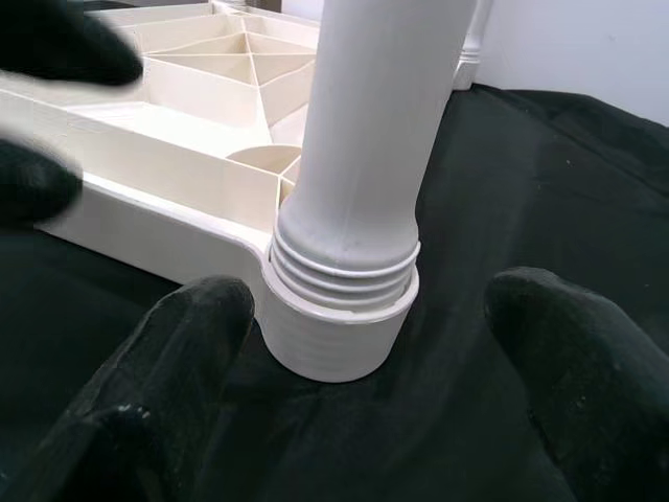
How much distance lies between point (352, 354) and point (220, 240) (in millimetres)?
63

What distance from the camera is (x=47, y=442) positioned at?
0.053 metres

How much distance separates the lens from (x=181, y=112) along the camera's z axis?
1.060 ft

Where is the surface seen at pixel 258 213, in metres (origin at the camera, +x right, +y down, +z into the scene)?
(-0.035, -0.015, 0.193)

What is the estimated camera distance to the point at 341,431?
13.9 centimetres

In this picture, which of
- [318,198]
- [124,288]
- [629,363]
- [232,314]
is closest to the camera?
[629,363]

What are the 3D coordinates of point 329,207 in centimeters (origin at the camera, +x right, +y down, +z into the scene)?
(-0.1, -1.1, 12.0)

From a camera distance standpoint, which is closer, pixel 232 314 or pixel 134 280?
pixel 232 314

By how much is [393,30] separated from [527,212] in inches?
8.45

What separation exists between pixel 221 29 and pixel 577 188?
0.426 meters

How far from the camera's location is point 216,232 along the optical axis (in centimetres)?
15.4

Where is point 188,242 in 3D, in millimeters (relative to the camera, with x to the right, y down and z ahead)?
(-56, -1, 161)

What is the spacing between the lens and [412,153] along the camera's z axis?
114mm

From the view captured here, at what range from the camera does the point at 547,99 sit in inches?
18.48

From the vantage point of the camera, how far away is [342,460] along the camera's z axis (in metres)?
0.131

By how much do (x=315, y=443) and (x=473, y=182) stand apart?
225 millimetres

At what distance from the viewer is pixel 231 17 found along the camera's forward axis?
50.0 cm

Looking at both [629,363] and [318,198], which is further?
[318,198]

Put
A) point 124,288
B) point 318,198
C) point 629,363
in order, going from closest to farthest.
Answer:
point 629,363, point 318,198, point 124,288

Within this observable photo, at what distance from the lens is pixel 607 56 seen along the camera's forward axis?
434 mm

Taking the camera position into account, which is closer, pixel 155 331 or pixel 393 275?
pixel 155 331

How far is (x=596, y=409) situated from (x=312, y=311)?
0.267 ft

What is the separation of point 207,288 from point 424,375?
0.106m
